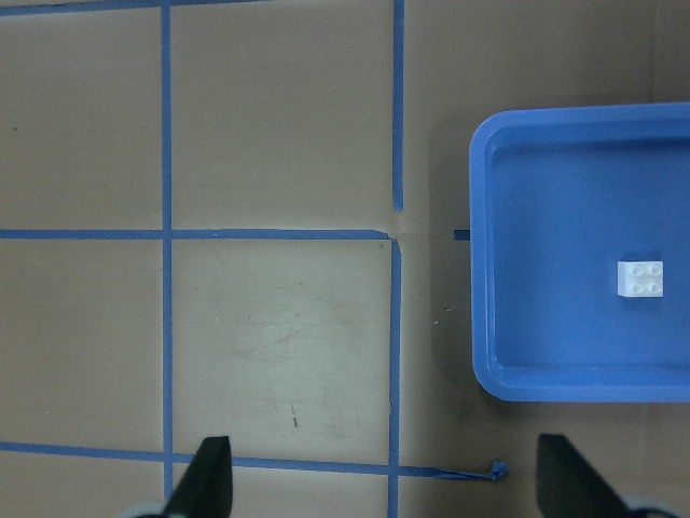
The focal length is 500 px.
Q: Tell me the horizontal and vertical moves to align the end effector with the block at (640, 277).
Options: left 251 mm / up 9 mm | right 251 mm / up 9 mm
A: right 251 mm / up 9 mm
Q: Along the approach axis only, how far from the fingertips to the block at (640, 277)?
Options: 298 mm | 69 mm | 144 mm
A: 298 mm
